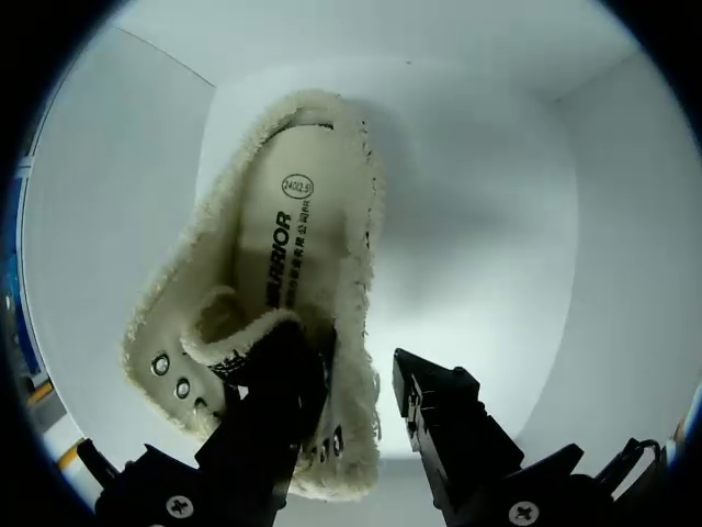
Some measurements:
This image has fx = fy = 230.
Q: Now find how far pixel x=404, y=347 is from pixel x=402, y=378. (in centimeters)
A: Around 5.0 cm.
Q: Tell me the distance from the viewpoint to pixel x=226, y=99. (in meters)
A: 0.120 m, roughly.
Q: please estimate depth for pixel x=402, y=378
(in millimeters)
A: About 91 mm from the camera.
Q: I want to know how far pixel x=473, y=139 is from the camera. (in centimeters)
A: Approximately 11.4 cm.
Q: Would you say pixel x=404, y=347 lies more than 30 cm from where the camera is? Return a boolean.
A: false
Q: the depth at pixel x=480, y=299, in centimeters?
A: Pixel x=480, y=299 sits about 13.0 cm away.
